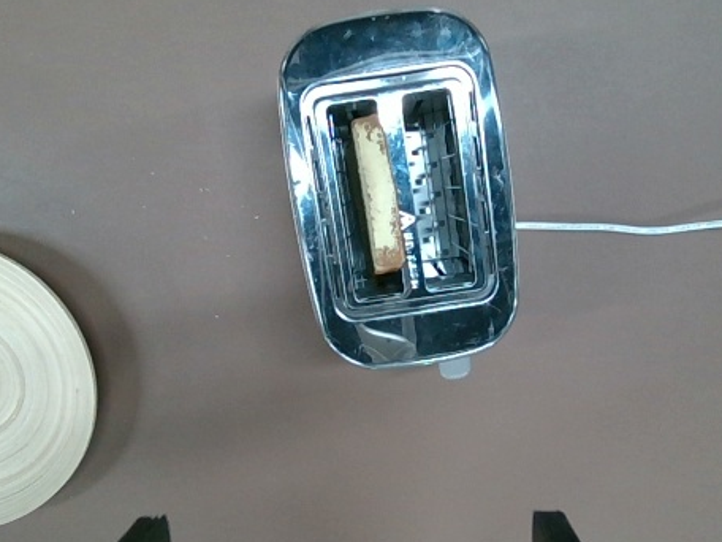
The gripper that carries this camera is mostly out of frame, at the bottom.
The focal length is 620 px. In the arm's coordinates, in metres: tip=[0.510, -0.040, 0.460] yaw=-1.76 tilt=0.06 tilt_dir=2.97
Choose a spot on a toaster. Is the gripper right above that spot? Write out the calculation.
Toaster: pixel (390, 43)
Going straight down, the gripper lands at: (373, 313)
Offset right in the picture ≈ 0.014 m
Offset up in the picture ≈ 0.185 m
Picture right, in the arm's axes = (cos(yaw), sin(yaw)) = (cos(-1.76), sin(-1.76)) = (-0.188, -0.982)
Picture up, in the arm's axes = (-sin(yaw), cos(yaw)) = (0.982, -0.188)
Move = offset right × picture right + offset up × picture up = 0.014 × (-0.188, -0.982) + 0.185 × (0.982, -0.188) = (0.179, -0.049) m
New position = tip + move = (0.510, -0.040) + (0.179, -0.049) = (0.689, -0.089) m
Distance to move = √(0.179² + (-0.049)²) = 0.186 m
Lined up (within 0.02 m)? 0.186 ≥ 0.02, so no
